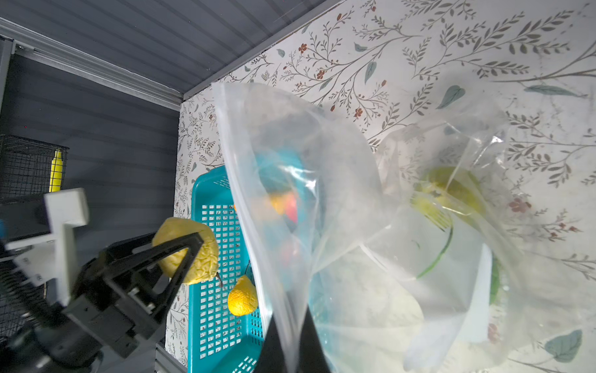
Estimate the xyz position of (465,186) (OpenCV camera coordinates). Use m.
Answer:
(0.188, -0.001, 0.255)

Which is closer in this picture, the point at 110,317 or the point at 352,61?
the point at 110,317

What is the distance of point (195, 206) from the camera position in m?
0.417

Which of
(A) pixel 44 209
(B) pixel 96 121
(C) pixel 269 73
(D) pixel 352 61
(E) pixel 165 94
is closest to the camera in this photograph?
(A) pixel 44 209

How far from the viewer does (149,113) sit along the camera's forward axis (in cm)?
68.5

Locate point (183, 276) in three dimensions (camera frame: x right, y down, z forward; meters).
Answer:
(-0.116, 0.084, 0.222)

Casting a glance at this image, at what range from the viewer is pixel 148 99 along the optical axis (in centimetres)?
68.2

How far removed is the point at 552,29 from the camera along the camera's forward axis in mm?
226

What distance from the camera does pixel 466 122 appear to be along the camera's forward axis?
0.862 feet

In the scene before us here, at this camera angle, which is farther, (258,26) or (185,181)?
(185,181)

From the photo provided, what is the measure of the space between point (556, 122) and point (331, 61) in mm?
290

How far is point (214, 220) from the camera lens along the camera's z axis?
1.442ft

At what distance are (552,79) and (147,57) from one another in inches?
30.28

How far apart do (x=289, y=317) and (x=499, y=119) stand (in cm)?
30.0

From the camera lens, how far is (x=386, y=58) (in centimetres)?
32.4

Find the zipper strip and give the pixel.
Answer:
(241, 192)

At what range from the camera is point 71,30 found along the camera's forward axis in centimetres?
47.4

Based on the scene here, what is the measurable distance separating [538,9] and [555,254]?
233mm
